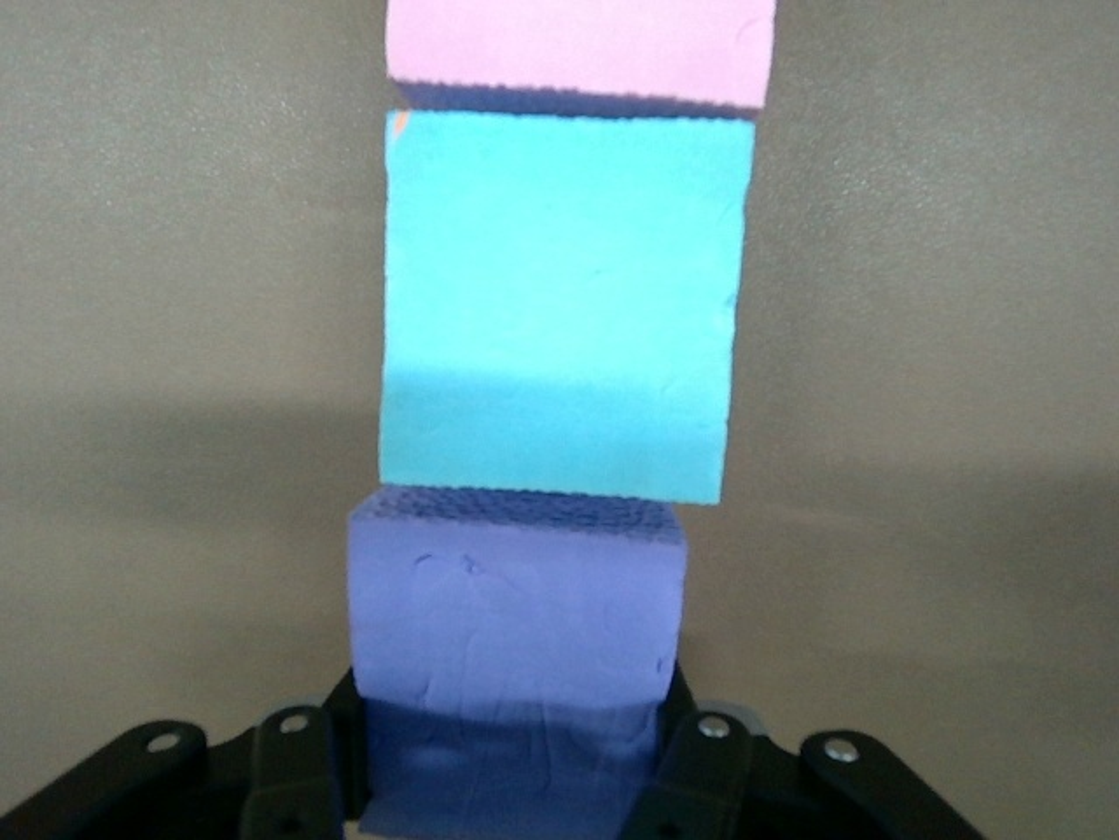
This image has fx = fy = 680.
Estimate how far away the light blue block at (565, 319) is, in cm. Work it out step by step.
Real span ≈ 6.0 cm
Edge pixels: (561, 491), (570, 120)
Span in the image = √((570 − 561)² + (491 − 120)²) = 371 px
Depth = focal length × real span / span in the image = 680 × 6.0 / 371 = 11.0 cm
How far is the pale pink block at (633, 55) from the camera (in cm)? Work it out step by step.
Real span ≈ 5.9 cm
Edge pixels: (389, 55), (770, 55)
Span in the image = 770 − 389 = 381 px
Depth = focal length × real span / span in the image = 680 × 5.9 / 381 = 10.5 cm
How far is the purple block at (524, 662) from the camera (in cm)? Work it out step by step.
Real span ≈ 5.5 cm
Edge pixels: (354, 662), (674, 662)
Span in the image = 674 − 354 = 320 px
Depth = focal length × real span / span in the image = 680 × 5.5 / 320 = 11.7 cm
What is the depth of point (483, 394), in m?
0.114
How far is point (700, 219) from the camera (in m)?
0.108
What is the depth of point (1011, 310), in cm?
15.9
